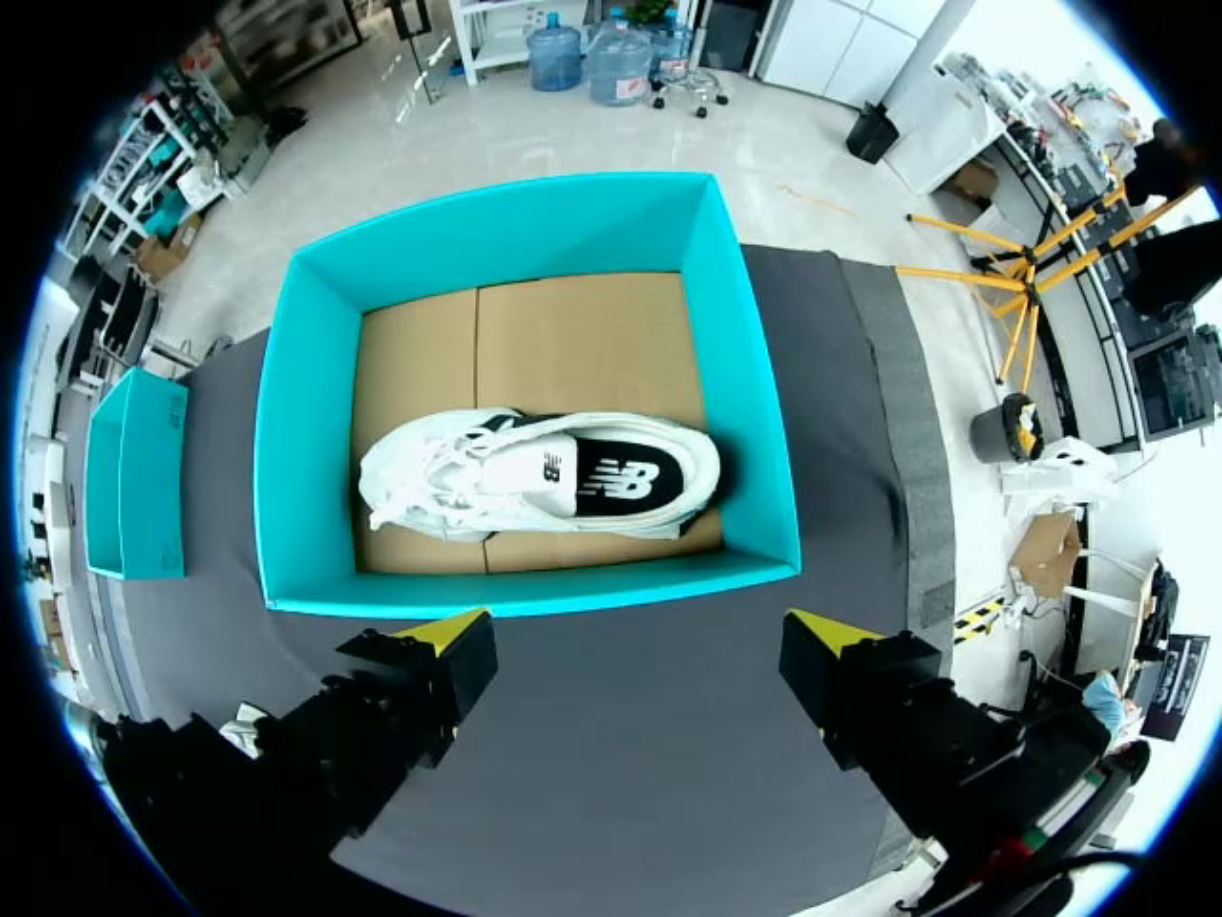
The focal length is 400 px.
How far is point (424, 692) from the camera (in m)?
0.065
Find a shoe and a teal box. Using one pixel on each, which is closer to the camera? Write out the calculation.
Shoe: pixel (455, 476), depth ≈ 25.5 cm
Teal box: pixel (583, 224), depth ≈ 29.1 cm
Compare the depths: 25.5 < 29.1
Closer: shoe
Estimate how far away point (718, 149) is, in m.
1.332
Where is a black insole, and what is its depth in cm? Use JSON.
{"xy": [625, 478], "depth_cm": 30.2}
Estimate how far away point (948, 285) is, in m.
1.341
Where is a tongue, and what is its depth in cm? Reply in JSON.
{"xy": [537, 469], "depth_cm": 25.5}
